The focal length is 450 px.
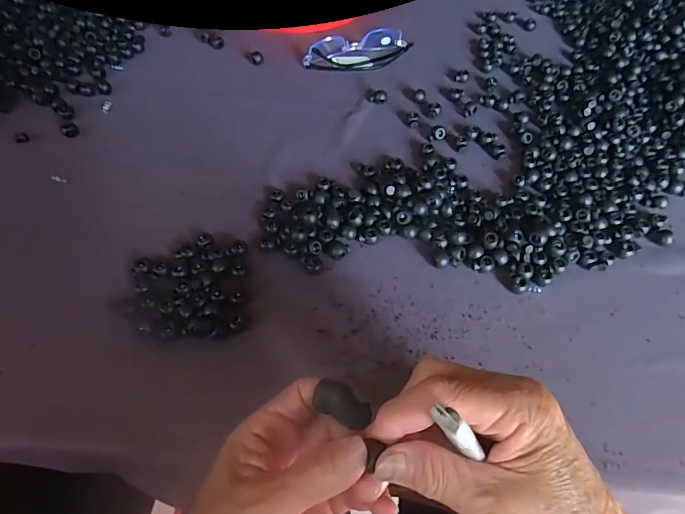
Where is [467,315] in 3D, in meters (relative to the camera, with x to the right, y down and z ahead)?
(0.103, 0.049, 0.369)

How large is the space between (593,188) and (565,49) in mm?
245

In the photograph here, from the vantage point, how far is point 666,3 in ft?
1.87

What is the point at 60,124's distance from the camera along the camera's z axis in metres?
0.46

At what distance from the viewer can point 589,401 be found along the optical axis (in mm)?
335

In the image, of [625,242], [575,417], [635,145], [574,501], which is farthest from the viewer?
[635,145]

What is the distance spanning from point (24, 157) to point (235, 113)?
0.691 feet

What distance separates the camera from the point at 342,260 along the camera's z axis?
387 millimetres

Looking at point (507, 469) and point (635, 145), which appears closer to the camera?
point (507, 469)

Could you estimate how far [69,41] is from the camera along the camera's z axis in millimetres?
517

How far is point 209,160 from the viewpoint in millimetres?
473

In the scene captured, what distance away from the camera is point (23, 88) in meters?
0.48

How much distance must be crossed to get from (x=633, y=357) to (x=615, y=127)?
0.857ft

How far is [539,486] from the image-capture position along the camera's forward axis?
0.19m

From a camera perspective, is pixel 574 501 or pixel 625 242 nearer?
pixel 574 501

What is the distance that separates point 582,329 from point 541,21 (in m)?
0.46

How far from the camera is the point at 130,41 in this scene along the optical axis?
1.768 ft

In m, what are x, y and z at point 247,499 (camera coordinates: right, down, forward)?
(-0.042, 0.107, 0.198)

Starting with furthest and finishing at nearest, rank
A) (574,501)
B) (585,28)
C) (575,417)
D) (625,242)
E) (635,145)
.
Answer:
(585,28) > (635,145) > (625,242) > (575,417) > (574,501)

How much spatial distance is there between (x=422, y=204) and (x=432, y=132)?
0.11 m

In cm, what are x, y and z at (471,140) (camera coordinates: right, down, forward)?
(13.7, -12.3, 47.3)

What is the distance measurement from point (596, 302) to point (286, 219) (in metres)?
0.28

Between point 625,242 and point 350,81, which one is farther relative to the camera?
point 350,81
